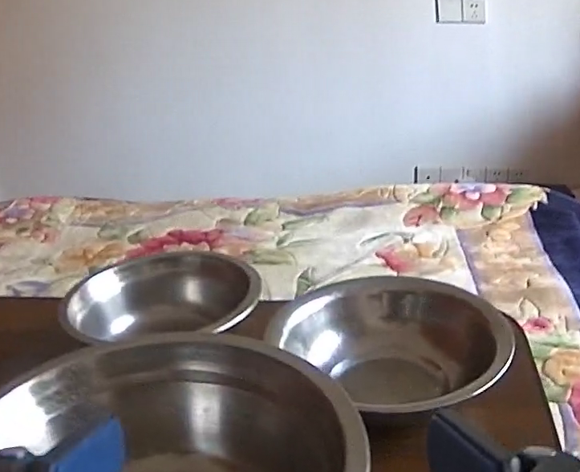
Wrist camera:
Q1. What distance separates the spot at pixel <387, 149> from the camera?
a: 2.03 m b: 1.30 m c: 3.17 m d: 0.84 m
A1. a

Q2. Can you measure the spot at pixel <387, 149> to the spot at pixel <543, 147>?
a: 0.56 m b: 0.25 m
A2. a

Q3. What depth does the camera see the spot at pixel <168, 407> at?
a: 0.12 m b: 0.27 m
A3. b

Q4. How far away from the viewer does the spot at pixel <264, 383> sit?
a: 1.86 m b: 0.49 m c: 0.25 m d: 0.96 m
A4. c

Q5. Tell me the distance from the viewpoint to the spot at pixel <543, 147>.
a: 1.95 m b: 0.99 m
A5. a

